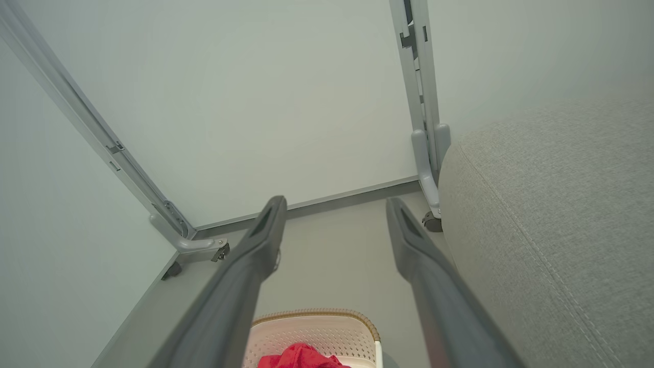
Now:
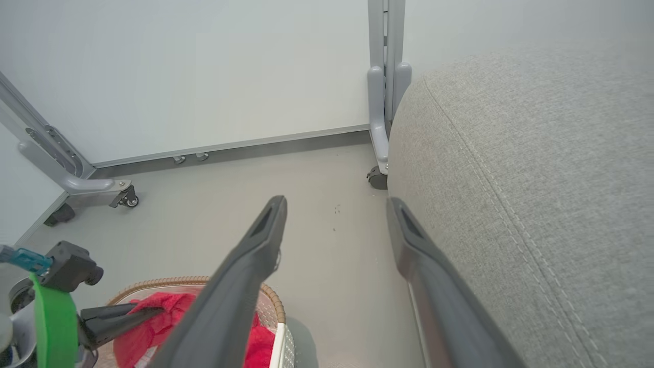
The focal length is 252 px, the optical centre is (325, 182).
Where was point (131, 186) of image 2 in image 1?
[227, 243]
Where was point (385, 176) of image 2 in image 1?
[439, 219]
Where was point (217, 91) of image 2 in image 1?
[292, 163]
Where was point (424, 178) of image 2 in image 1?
[470, 221]
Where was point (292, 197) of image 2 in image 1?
[358, 244]
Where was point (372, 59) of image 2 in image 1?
[413, 122]
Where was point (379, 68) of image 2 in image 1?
[421, 130]
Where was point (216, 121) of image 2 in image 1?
[290, 186]
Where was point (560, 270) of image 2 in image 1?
[562, 273]
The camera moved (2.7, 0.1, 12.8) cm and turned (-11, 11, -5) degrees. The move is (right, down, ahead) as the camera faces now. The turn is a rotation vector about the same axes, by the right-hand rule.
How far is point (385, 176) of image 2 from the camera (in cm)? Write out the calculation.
In image 1: (439, 219)
Lens distortion: small
Corrected for the turn = (439, 219) rotated by (11, -11, 5) degrees = (382, 177)
Disparity in x = 382 - 385 = -3 px, too small to triangulate
Depth by eye ~ 62.0 cm
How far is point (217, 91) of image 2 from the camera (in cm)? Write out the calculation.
In image 1: (292, 163)
Lens distortion: small
Corrected for the turn = (292, 163) rotated by (11, -11, 5) degrees = (243, 106)
Disparity in x = 243 - 217 = 26 px
Pixels from centre = 243 - 325 = -82 px
Depth = (focal length * move right - pixels from centre * move ahead) / disparity = (252 * 2.7 - (-82) * 12.8) / 26 = (680.4 - (-1049.6)) / 26 = 1730 / 26 = 66.5 cm
